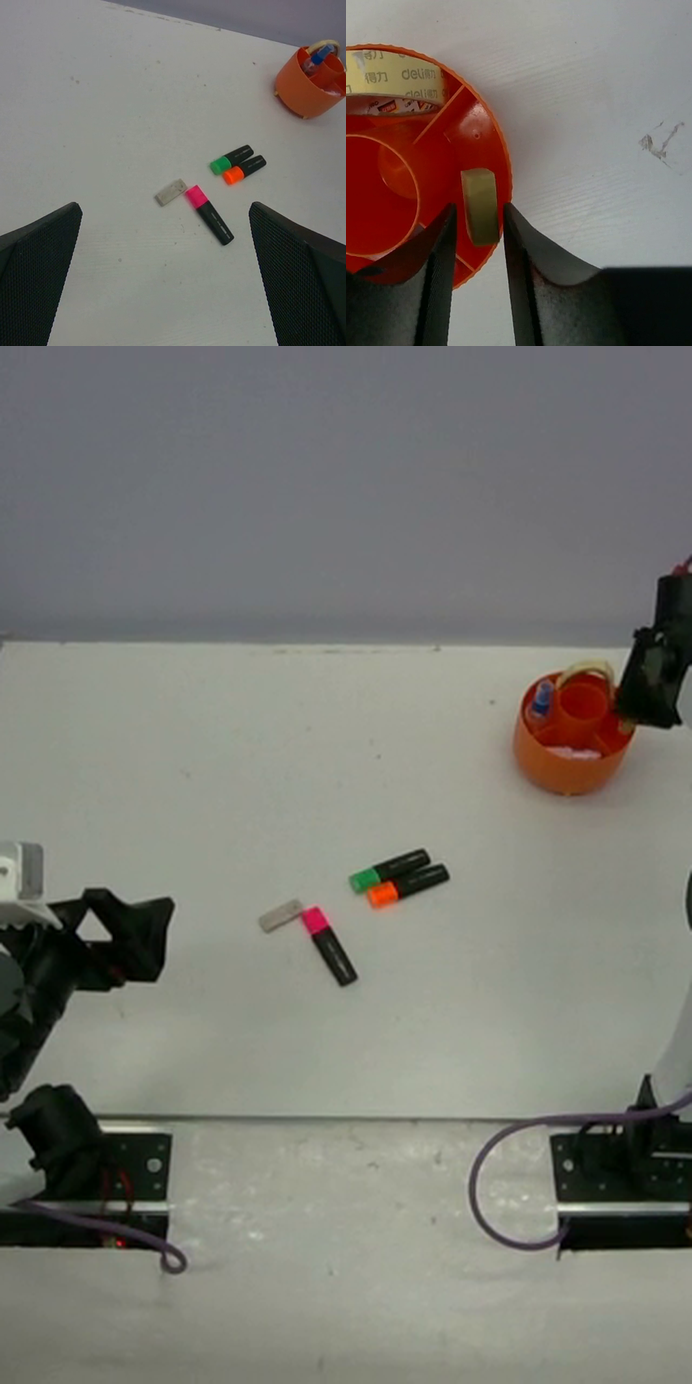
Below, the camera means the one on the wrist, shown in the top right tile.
**I need the distance between the fingertips and the larger tape roll seen at (373, 83).
a. 5.4 inches
b. 21.8 inches
c. 10.9 inches
d. 2.7 inches**
d.

**What is the fingertip distance to the small tan roll seen at (480, 190)?**
0.4 inches

